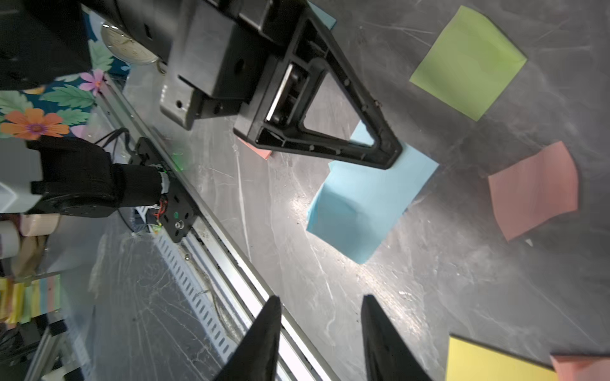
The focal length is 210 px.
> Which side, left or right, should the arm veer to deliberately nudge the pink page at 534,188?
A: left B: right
B
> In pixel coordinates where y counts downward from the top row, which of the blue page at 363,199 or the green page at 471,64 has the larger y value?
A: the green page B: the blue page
B
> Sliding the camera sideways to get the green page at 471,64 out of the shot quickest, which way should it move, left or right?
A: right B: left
B
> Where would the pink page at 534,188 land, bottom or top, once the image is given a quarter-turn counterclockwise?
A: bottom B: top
B
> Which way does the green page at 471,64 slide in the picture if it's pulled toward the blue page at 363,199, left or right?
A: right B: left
B
